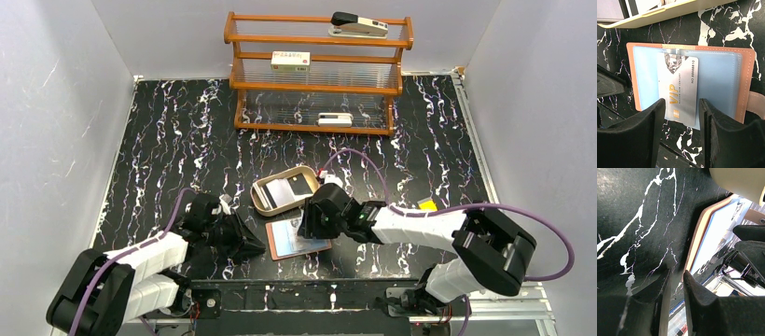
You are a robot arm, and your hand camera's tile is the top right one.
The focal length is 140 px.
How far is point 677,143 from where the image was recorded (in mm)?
212

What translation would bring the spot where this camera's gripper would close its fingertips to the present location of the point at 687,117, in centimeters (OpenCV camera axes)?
(0.7, 2.5, 2.7)

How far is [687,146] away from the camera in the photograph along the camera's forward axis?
20.3cm

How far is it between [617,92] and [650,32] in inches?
3.97

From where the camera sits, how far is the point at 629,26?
5.91 inches

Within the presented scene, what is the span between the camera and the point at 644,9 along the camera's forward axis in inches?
5.45

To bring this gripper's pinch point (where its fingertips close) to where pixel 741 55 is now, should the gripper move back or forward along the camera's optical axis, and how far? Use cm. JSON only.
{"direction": "back", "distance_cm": 2.6}

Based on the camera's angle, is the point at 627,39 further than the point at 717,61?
Yes

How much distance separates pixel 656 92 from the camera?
7.48 inches

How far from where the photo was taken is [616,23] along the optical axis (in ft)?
0.44

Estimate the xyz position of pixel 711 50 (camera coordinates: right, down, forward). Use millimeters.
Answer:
(31, -34, 139)

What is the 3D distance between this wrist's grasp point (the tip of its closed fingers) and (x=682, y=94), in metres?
0.02

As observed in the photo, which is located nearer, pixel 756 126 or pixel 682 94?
pixel 756 126

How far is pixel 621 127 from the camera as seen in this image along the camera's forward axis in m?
0.07

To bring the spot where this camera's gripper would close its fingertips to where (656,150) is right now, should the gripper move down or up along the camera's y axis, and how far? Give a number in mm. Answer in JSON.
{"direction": "down", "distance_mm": 36}

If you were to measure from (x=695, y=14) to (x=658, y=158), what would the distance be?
24.8 cm

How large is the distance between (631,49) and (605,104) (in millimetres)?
159

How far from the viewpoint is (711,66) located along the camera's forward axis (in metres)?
0.14

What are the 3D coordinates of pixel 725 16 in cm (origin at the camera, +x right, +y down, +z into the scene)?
(4.1, -6.2, 12.4)

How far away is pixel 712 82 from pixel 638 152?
0.320 feet

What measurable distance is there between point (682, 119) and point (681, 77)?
59mm

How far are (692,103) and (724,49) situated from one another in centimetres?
7.1

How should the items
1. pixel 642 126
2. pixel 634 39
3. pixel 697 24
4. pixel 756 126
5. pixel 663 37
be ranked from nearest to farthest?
pixel 756 126 → pixel 642 126 → pixel 697 24 → pixel 663 37 → pixel 634 39

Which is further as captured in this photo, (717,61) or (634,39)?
(634,39)

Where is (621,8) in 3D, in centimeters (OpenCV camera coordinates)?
(-6.5, -8.3, 15.5)

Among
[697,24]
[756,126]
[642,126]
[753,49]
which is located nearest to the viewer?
[756,126]

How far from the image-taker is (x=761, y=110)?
0.426 feet
